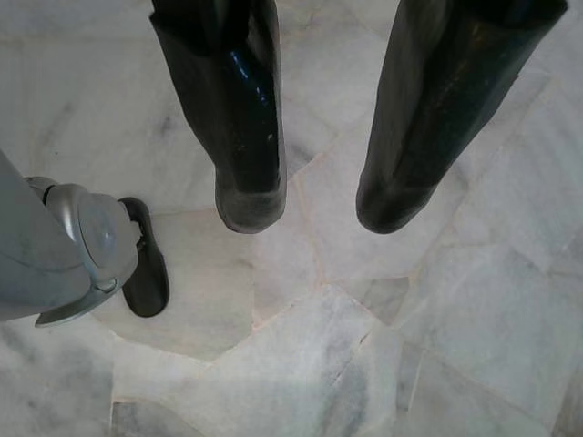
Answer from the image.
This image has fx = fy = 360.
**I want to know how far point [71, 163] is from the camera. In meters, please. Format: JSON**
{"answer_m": 0.563}

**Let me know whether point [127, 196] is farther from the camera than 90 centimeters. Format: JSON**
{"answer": false}

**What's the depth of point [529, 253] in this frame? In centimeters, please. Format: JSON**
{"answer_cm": 72.9}

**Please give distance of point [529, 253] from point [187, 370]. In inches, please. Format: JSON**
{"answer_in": 27.3}

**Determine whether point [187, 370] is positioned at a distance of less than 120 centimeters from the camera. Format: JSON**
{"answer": true}

